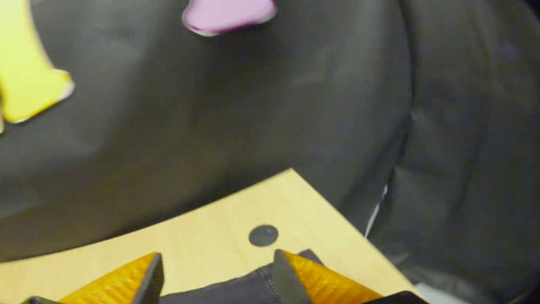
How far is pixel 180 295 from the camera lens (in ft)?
0.97

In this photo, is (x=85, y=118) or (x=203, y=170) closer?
(x=85, y=118)

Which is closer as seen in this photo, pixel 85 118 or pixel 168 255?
pixel 85 118

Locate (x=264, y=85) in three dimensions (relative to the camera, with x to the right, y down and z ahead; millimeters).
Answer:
(-6, -146, 459)

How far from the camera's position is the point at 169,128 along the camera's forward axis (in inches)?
15.98

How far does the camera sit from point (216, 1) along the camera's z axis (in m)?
0.33

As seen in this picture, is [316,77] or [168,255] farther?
[316,77]

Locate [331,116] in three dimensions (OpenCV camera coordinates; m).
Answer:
(0.147, -0.093, 0.556)

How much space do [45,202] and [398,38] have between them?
0.97m

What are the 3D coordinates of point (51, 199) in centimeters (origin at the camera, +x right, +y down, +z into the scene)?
(-44.7, 11.4, 34.1)

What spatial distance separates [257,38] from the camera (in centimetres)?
40.4

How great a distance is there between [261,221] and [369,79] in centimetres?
44.8

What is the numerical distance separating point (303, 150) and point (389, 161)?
1.130 ft

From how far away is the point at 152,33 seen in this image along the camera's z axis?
1.029ft

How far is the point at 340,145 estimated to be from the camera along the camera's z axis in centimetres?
59.9

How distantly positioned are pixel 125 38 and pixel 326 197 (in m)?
0.63

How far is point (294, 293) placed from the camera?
0.10 m

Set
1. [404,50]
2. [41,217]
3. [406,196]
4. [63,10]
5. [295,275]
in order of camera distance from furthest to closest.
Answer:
[406,196] > [404,50] > [41,217] > [63,10] > [295,275]

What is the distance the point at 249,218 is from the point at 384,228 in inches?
26.96

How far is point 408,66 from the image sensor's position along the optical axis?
0.57 metres

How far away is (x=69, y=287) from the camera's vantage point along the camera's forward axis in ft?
0.98

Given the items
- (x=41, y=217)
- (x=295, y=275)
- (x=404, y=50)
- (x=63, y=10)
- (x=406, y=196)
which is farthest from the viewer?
(x=406, y=196)

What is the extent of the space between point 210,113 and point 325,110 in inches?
10.41
